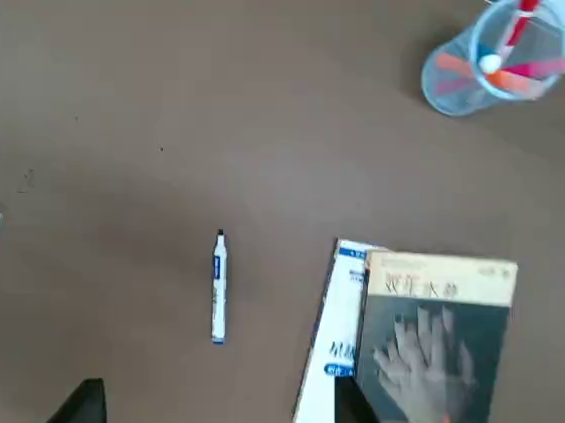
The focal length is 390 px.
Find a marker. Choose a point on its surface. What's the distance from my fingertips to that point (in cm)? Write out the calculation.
Where the fingertips would meet: at (223, 379), depth ~ 15.6 cm
Marker: at (219, 258), depth ~ 45.5 cm
Forward = object depth - fingertip depth = 45.5 - 15.6 = 29.9 cm
Right of the fingertips ~ -2.1 cm
Down from the fingertips ~ -3.6 cm
Distance = sqrt(forward**2 + right**2 + down**2) = sqrt(29.9**2 + (-2.1)**2 + (-3.6)**2) = 30.2 cm
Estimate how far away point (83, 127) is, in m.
0.446
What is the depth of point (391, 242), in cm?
46.4
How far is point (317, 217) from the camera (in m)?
0.460
